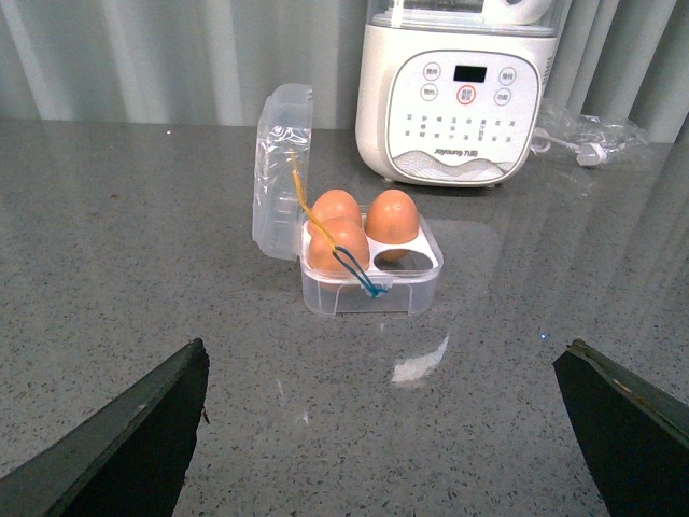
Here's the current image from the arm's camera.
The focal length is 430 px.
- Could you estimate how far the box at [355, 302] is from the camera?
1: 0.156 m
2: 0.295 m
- 2: 0.295 m
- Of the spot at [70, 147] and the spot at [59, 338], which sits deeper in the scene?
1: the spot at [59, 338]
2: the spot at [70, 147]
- 2: the spot at [70, 147]
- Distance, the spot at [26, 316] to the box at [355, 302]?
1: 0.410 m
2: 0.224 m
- 2: 0.224 m
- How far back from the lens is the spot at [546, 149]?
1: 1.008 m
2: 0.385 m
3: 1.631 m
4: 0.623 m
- 4: 0.623 m
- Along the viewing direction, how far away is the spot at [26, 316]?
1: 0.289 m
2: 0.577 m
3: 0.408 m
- 1: 0.289 m
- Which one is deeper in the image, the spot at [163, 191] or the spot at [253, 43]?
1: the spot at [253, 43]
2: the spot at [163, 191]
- 1: the spot at [253, 43]
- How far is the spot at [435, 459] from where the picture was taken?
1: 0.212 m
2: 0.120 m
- 1: 0.212 m
